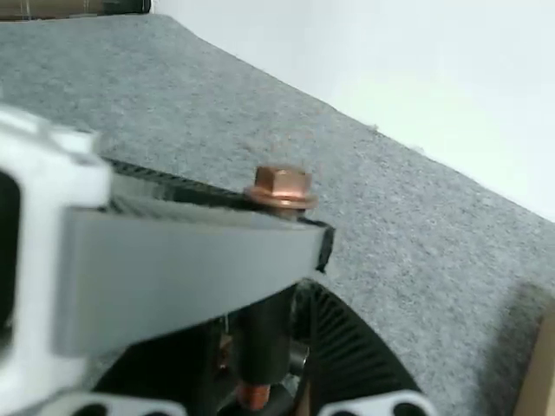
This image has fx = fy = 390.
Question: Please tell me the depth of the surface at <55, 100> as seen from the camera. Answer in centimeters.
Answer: It's 39 centimeters away.

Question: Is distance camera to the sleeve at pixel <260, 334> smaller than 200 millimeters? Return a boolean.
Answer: true

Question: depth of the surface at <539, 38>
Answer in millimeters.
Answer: I'd say 361 millimeters.

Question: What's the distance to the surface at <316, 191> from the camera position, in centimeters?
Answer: 36 centimeters from the camera.

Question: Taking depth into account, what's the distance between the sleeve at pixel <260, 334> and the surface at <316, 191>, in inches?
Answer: It comes to 10 inches.

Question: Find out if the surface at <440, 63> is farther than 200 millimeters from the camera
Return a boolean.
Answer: true

